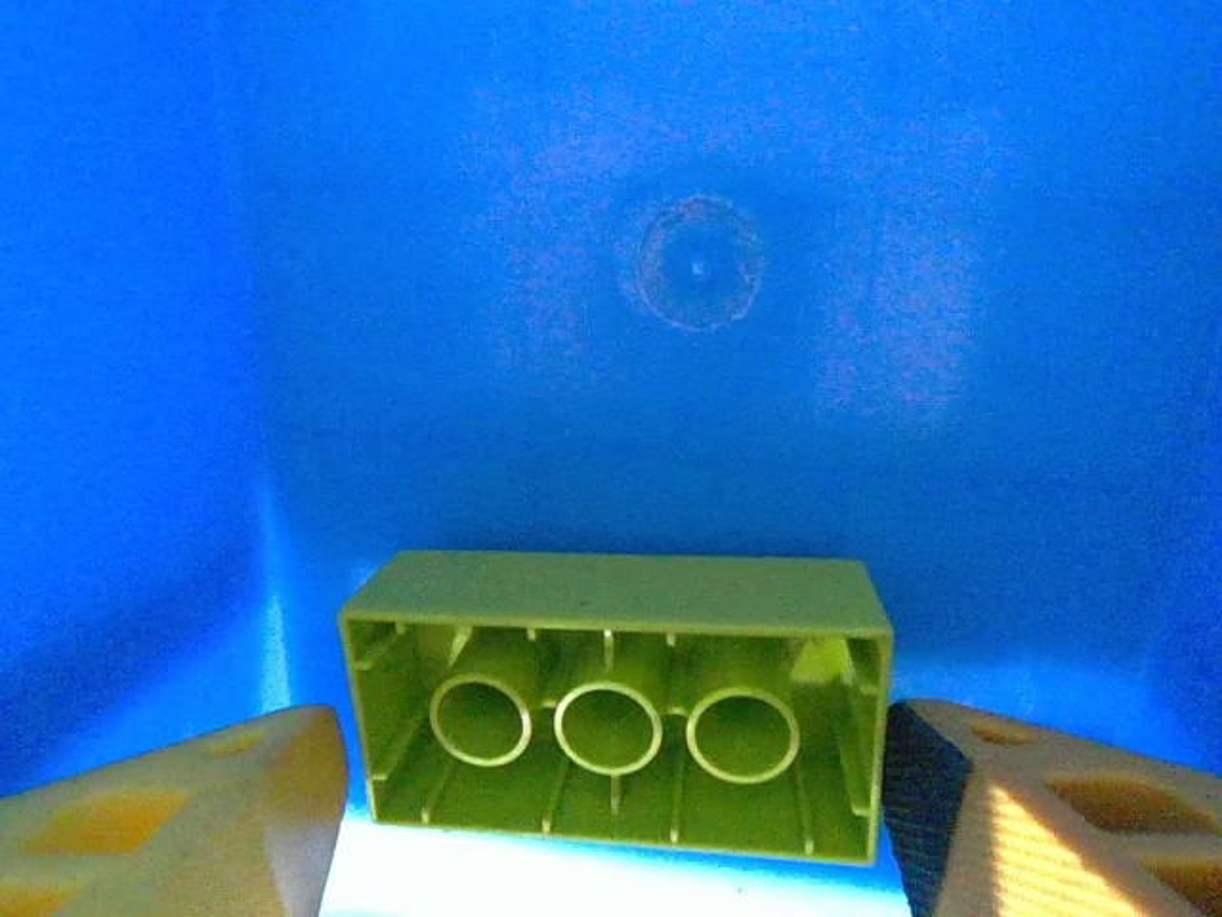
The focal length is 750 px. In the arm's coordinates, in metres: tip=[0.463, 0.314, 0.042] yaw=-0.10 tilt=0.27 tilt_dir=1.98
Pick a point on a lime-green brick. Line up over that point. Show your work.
Lime-green brick: at (611, 707)
Spot straight below the gripper: (614, 744)
Gap right in the image ≈ -0.001 m
Gap up in the image ≈ 0.002 m
Image right, in the arm's axes = (cos(yaw), sin(yaw)) = (cos(-0.10), sin(-0.10)) = (0.995, -0.100)
Image up, in the arm's axes = (-sin(yaw), cos(yaw)) = (0.100, 0.995)
Move = gap right * image right + gap up * image up = -0.001 * (0.995, -0.100) + 0.002 * (0.100, 0.995) = (-0.001, 0.002) m
New position = tip + move = (0.463, 0.314) + (-0.001, 0.002) = (0.462, 0.316) m
Distance to move = sqrt((-0.001)^2 + 0.002^2) = 0.002 m
Lined up before the move (within 0.02 m)? 0.002 < 0.02, so yes
